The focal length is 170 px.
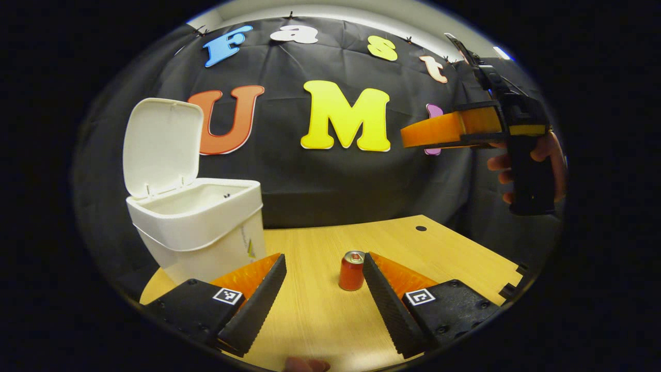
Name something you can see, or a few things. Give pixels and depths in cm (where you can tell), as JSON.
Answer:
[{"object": "pop can", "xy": [351, 270], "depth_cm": 30.7}, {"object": "tabletop", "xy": [319, 320]}, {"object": "garbage bin", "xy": [198, 227], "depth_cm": 12.1}]

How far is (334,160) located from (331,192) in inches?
5.22

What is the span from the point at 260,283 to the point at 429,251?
22.17 inches

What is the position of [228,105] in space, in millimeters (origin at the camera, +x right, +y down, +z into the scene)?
(-357, -346, 425)

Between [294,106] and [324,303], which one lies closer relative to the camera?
[324,303]

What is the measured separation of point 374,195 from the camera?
25.63 inches

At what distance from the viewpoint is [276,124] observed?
1.614 feet

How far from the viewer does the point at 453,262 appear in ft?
1.266

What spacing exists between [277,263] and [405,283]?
10.1 cm

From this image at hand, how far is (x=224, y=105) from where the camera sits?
1.379 feet

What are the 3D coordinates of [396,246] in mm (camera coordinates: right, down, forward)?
(227, 211, 498)

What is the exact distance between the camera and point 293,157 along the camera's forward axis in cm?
53.3

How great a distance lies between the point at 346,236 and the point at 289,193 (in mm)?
274

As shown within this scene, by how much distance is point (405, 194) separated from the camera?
689 millimetres

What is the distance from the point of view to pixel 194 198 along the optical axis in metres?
0.266

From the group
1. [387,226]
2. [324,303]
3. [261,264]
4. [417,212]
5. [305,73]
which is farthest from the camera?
[417,212]

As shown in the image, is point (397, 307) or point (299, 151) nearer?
point (397, 307)

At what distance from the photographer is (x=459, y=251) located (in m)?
0.444
